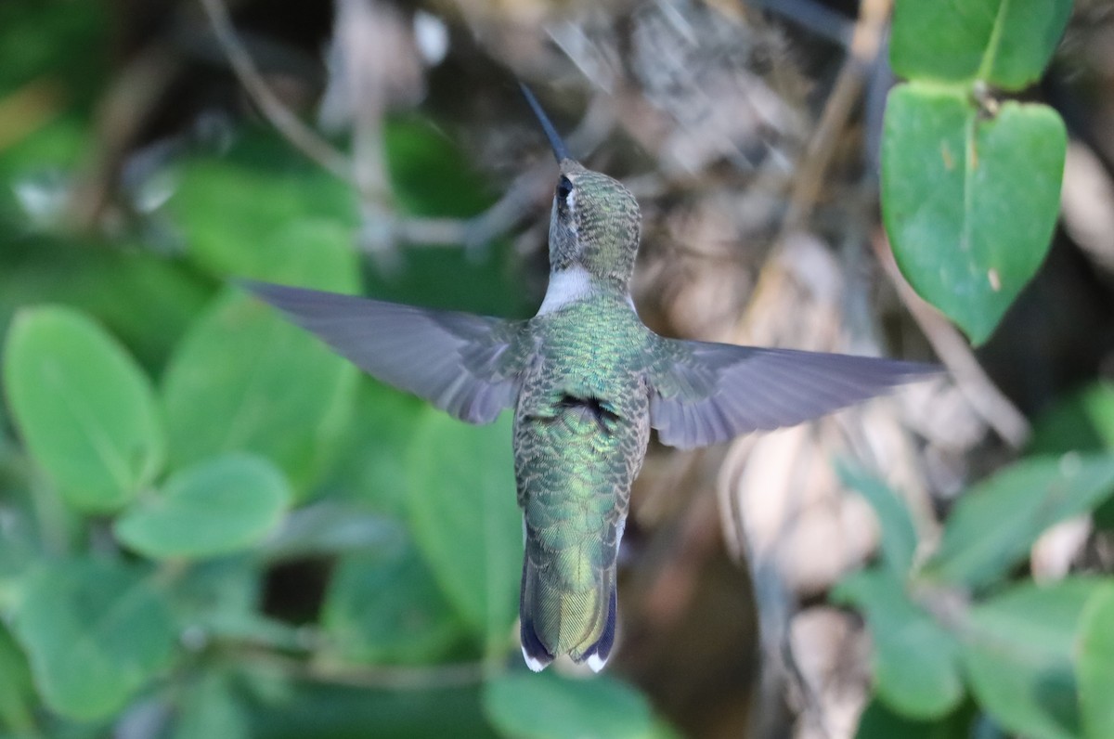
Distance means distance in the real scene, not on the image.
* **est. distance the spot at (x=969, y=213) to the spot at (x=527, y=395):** 8 centimeters
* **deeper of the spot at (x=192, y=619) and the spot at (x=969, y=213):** the spot at (x=192, y=619)
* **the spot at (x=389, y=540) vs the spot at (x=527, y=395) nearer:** the spot at (x=527, y=395)
